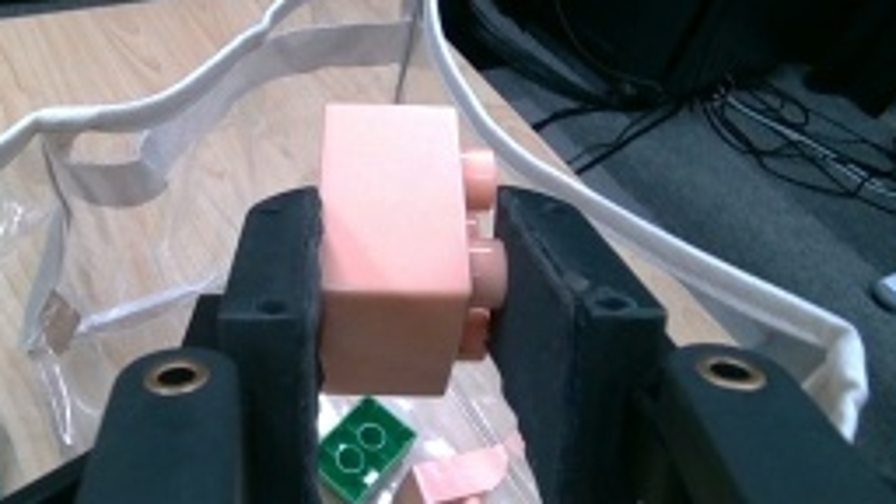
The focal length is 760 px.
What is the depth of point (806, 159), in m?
1.755
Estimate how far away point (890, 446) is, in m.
1.230
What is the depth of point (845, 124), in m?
1.891
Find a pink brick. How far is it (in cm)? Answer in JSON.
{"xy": [397, 239], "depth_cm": 9.7}
